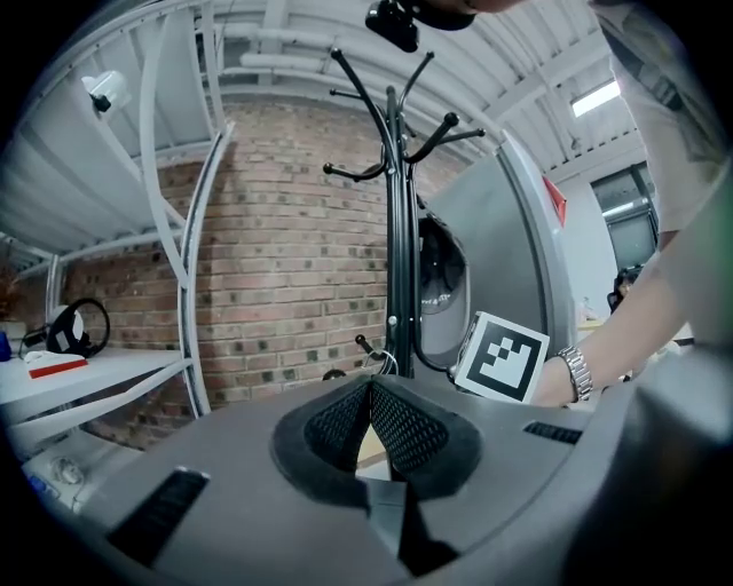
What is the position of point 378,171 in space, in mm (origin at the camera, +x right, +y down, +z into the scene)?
(16, -219, 274)

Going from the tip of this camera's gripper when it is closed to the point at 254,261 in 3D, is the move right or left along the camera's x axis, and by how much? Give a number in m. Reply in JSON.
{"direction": "left", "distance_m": 0.430}

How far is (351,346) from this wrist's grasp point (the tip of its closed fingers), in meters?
0.595

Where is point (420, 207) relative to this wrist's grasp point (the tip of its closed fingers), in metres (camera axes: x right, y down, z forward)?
(0.092, -0.219, 0.201)

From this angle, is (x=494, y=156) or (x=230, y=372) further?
(x=230, y=372)

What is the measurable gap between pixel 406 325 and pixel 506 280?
31.0 centimetres

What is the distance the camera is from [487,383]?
0.109 metres

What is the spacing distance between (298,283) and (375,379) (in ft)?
1.959

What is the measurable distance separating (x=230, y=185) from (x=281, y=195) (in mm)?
227

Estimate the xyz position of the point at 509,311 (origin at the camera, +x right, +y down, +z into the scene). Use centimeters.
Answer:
(33.5, 4.7, 34.9)

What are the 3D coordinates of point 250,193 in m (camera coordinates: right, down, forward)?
(-0.490, -0.406, 0.572)

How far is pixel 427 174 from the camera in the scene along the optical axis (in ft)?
3.394

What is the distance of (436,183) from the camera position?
106.0 cm

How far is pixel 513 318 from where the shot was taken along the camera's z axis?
33.7 cm

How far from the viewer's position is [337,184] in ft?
2.428

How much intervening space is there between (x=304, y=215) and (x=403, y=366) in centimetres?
68.5

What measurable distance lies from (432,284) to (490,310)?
0.192 metres

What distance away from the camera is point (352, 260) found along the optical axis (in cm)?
72.5

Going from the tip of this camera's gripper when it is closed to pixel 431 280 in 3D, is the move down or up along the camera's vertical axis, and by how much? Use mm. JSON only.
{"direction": "up", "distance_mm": 79}

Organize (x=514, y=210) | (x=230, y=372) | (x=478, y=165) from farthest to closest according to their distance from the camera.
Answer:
(x=230, y=372)
(x=478, y=165)
(x=514, y=210)

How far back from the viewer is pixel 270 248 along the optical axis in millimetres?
594

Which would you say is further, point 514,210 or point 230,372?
point 230,372

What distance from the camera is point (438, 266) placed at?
0.366 m

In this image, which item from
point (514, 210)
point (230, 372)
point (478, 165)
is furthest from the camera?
point (230, 372)

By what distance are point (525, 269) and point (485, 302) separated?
0.443 ft

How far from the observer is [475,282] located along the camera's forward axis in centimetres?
43.2
